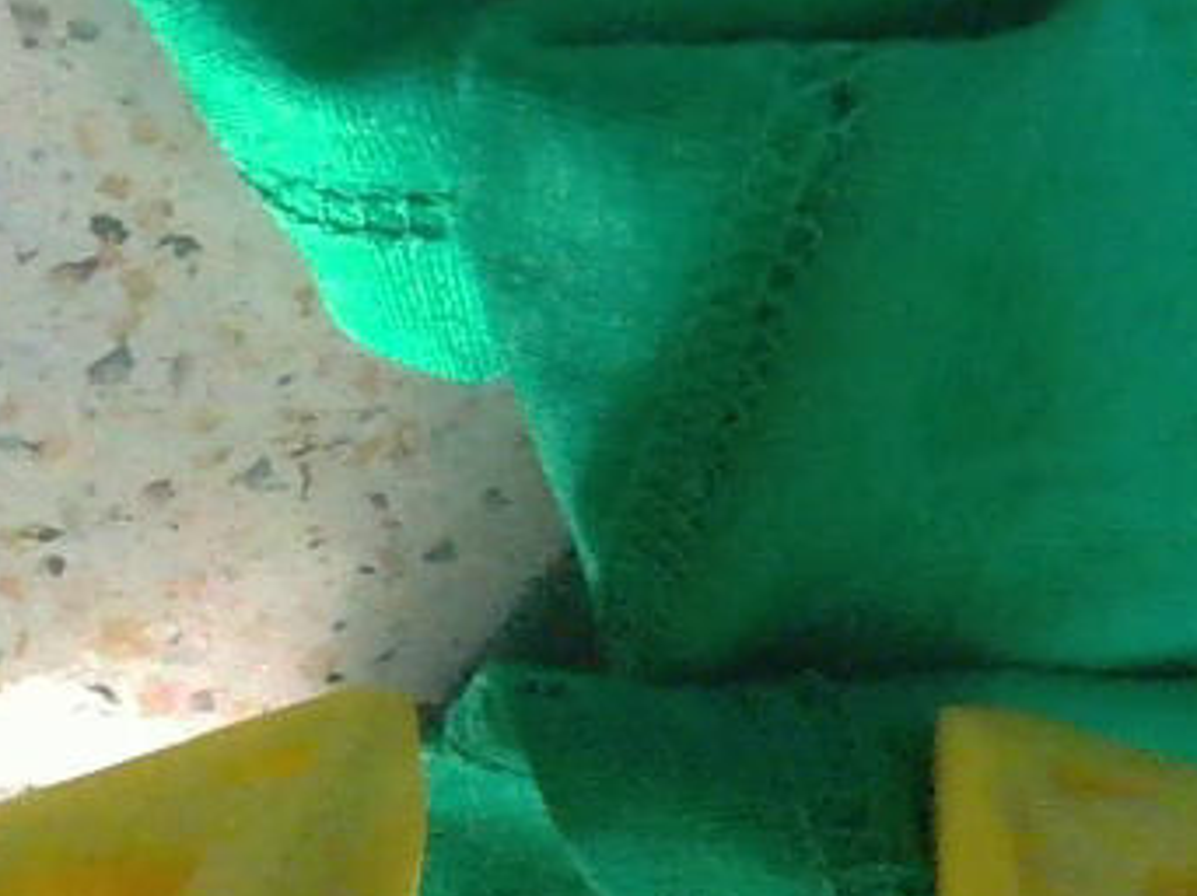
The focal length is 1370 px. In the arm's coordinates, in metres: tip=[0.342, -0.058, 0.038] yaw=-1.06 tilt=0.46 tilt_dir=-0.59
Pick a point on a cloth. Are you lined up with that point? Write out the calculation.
Cloth: pixel (1055, 99)
Going straight down, the gripper lands at: (672, 771)
Error right in the image ≈ 0.026 m
Error up in the image ≈ 0.045 m
Image right, in the arm's axes = (cos(yaw), sin(yaw)) = (cos(-1.06), sin(-1.06)) = (0.489, -0.872)
Image up, in the arm's axes = (-sin(yaw), cos(yaw)) = (0.872, 0.489)
Move = error right × image right + error up × image up = 0.026 × (0.489, -0.872) + 0.045 × (0.872, 0.489) = (0.052, -0.001) m
Target = tip + move = (0.342, -0.058) + (0.052, -0.001) = (0.394, -0.059) m
Length of the move = √(0.052² + (-0.001)²) = 0.052 m
Lined up (within 0.02 m)? 0.052 ≥ 0.02, so no
